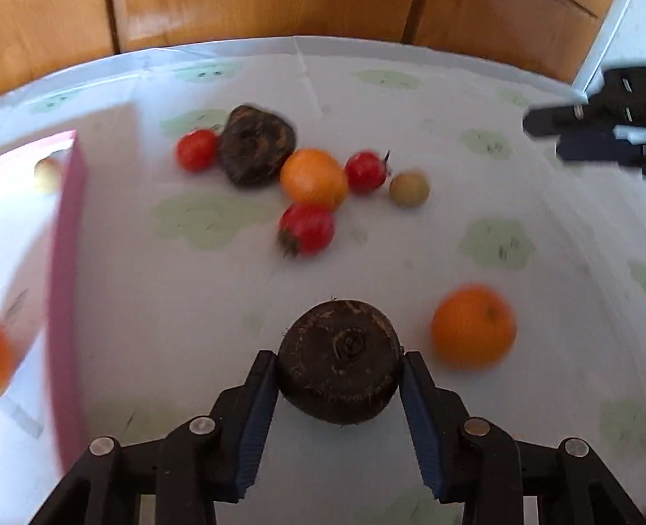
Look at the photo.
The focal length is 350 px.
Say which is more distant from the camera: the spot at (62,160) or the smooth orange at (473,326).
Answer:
the spot at (62,160)
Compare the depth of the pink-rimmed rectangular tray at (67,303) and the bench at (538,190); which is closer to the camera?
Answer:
the pink-rimmed rectangular tray
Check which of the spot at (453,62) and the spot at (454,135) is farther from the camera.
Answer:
the spot at (453,62)
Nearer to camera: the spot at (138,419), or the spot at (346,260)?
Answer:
the spot at (138,419)
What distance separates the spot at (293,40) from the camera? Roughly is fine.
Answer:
34 cm
